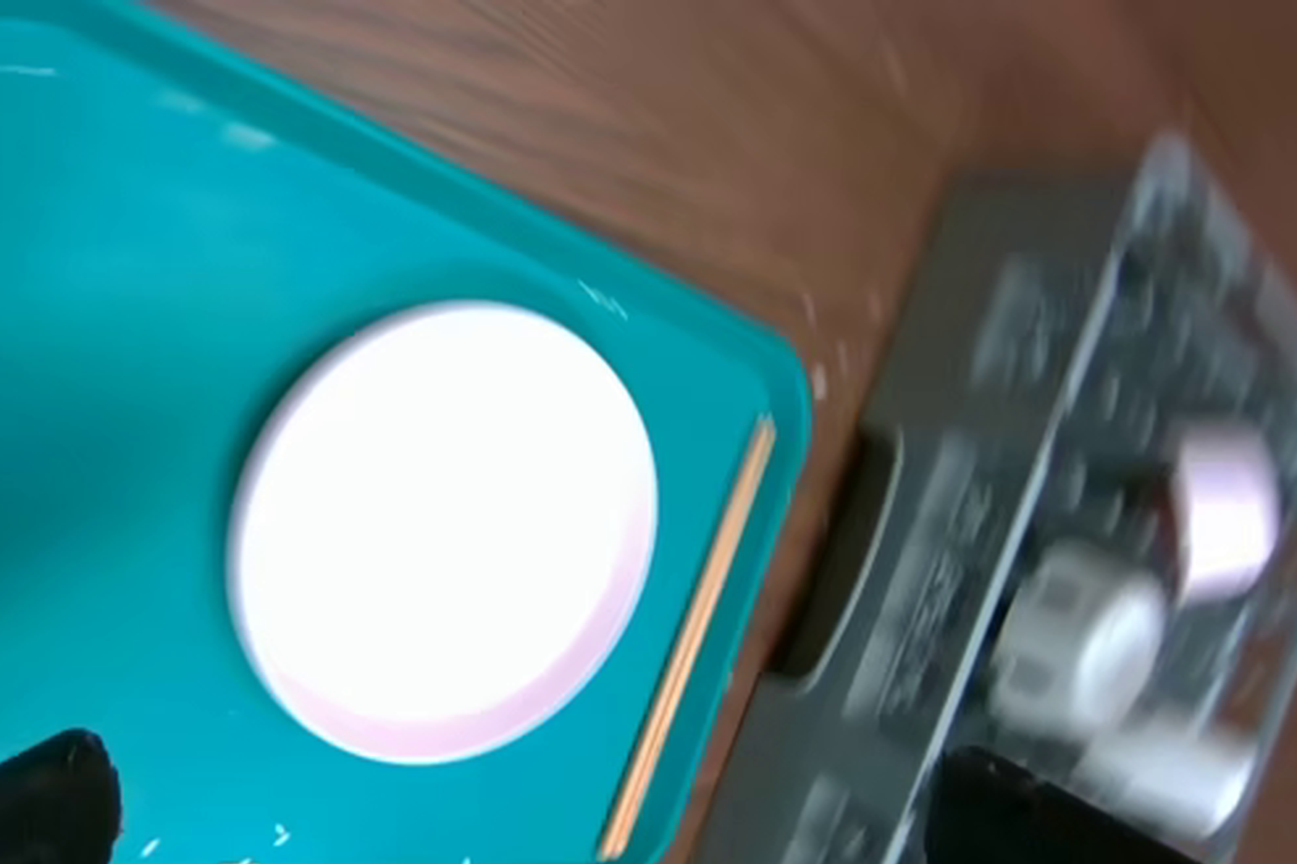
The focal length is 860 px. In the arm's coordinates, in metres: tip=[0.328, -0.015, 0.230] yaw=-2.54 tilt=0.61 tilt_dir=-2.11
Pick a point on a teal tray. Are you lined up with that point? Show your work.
Teal tray: pixel (140, 224)
Where the gripper would land, going straight down: (152, 443)
Error right in the image ≈ 0.001 m
Error up in the image ≈ 0.072 m
Image right, in the arm's axes = (cos(yaw), sin(yaw)) = (cos(-2.54), sin(-2.54)) = (-0.824, -0.566)
Image up, in the arm's axes = (-sin(yaw), cos(yaw)) = (0.566, -0.824)
Move = error right × image right + error up × image up = 0.001 × (-0.824, -0.566) + 0.072 × (0.566, -0.824) = (0.040, -0.060) m
Goal = tip + move = (0.328, -0.015) + (0.040, -0.060) = (0.368, -0.075) m
Length of the move = √(0.040² + (-0.060)²) = 0.072 m
Lined up (within 0.02 m)? 0.072 ≥ 0.02, so no
